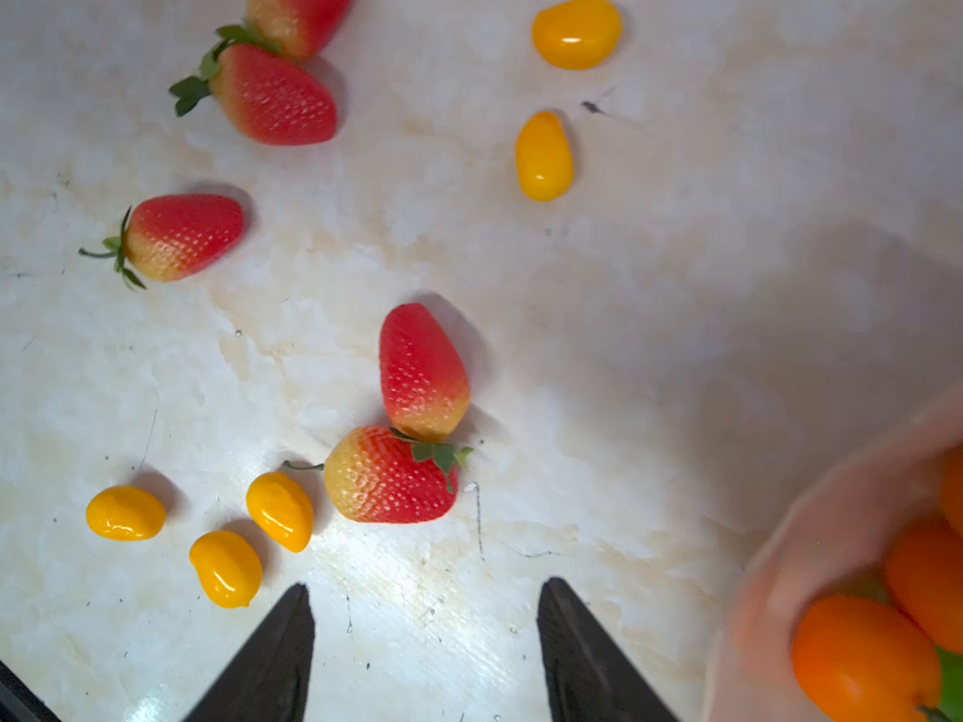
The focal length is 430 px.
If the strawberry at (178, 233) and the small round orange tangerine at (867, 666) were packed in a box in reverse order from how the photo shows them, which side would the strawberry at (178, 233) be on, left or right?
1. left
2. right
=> 2
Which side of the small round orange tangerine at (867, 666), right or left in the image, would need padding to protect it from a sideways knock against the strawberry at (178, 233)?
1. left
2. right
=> 1
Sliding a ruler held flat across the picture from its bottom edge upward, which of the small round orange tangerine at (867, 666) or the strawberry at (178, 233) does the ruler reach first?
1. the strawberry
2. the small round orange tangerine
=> 2
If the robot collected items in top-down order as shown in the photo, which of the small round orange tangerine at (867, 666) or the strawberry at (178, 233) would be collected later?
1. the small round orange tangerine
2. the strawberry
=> 1
